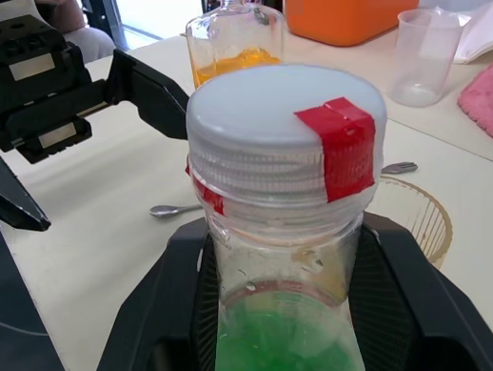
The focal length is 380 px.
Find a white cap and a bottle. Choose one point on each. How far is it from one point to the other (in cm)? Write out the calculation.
White cap: pixel (256, 154), depth ≈ 6.0 cm
Bottle: pixel (239, 35), depth ≈ 36.4 cm
Difference in the image plane ≈ 14.6 cm
Depth difference = 36.4 - 6.0 = 30.4 cm
Total distance = √(difference in the image plane² + depth difference²) = √(14.6² + 30.4²) = 33.7 cm
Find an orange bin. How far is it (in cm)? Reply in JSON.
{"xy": [334, 7], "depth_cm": 55.2}
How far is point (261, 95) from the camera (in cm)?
7.2
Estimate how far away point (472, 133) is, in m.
0.397
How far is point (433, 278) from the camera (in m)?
0.064
